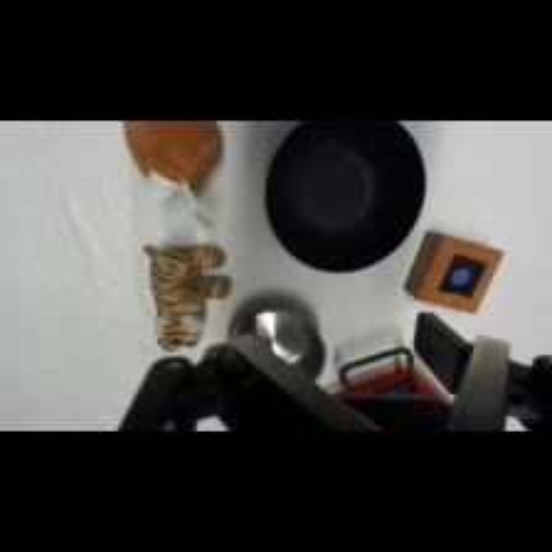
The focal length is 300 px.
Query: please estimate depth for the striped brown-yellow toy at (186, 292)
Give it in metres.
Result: Approx. 0.350 m.
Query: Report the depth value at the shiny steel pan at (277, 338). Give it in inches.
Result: Approx. 17.1 in.
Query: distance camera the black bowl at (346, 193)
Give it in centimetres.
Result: Approx. 37.9 cm.
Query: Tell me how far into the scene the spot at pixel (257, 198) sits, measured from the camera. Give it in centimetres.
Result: Approx. 38.0 cm.
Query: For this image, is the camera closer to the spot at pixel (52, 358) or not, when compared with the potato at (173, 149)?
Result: No.
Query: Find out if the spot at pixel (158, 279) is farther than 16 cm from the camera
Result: Yes.
